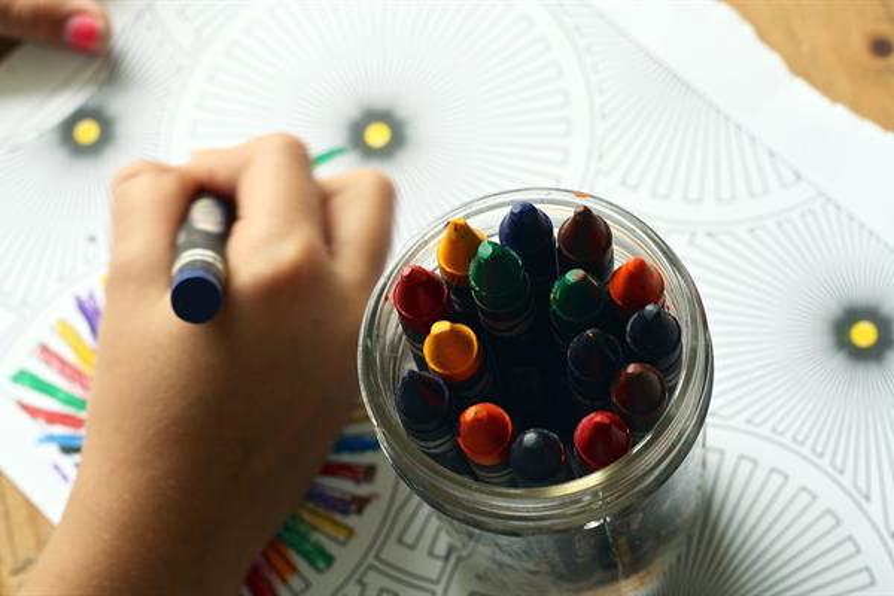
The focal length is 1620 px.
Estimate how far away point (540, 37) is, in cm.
46.6
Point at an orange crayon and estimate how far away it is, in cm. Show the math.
Location: (459, 265)
Endpoints: (458, 218), (462, 321)
Size in the image = √((462 − 458)² + (321 − 218)²) = 103 px
Physical size ≈ 2.1 cm
Distance from the camera = focal length × physical size / size in the image = 1620 × 2.1 / 103 = 33.0 cm
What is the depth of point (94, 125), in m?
0.476
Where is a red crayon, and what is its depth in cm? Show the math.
Location: (419, 306)
Endpoints: (419, 368), (420, 267)
Size in the image = √((420 − 419)² + (368 − 267)²) = 101 px
Physical size ≈ 2.1 cm
Distance from the camera = focal length × physical size / size in the image = 1620 × 2.1 / 101 = 33.7 cm
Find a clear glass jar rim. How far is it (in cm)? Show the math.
Location: (581, 489)
Endpoints: (394, 465), (707, 331)
Size in the image = √((707 − 394)² + (465 − 331)²) = 340 px
Physical size ≈ 6.9 cm
Distance from the camera = focal length × physical size / size in the image = 1620 × 6.9 / 340 = 32.9 cm
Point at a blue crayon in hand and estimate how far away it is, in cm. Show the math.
Location: (201, 260)
Endpoints: (191, 322), (210, 195)
Size in the image = √((210 − 191)² + (322 − 195)²) = 128 px
Physical size ≈ 3.2 cm
Distance from the camera = focal length × physical size / size in the image = 1620 × 3.2 / 128 = 40.5 cm
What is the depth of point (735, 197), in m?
0.428
